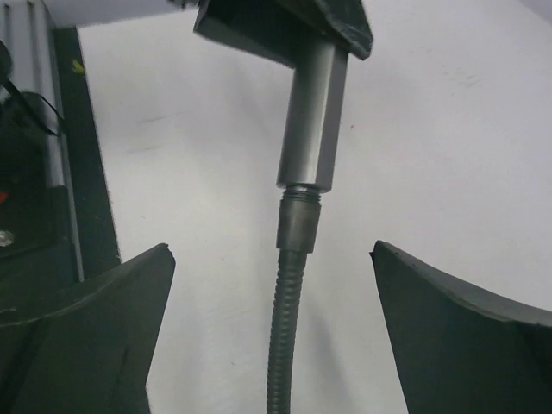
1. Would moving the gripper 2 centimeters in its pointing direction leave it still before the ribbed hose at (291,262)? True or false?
False.
